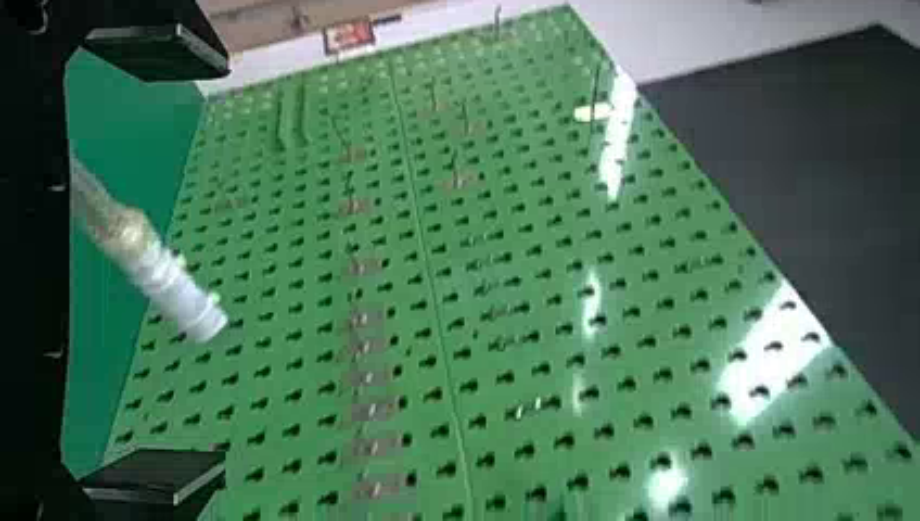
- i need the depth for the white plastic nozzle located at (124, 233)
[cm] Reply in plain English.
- Roughly 37 cm from the viewpoint.
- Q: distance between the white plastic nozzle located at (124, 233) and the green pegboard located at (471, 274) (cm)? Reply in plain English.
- Roughly 48 cm.
